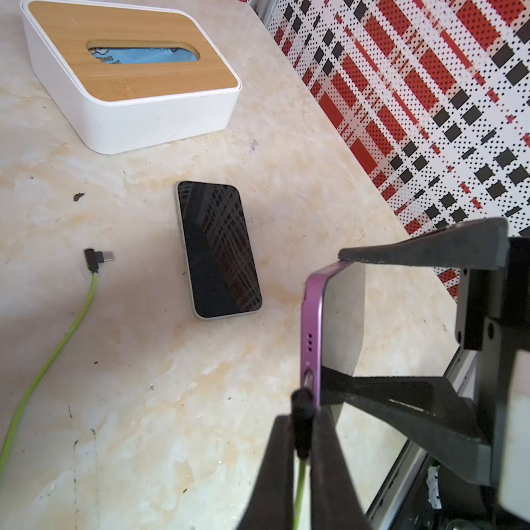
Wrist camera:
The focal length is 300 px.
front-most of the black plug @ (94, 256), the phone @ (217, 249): black plug
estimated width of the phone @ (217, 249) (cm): 6.9
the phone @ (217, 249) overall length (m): 0.145
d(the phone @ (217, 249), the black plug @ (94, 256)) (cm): 10.8
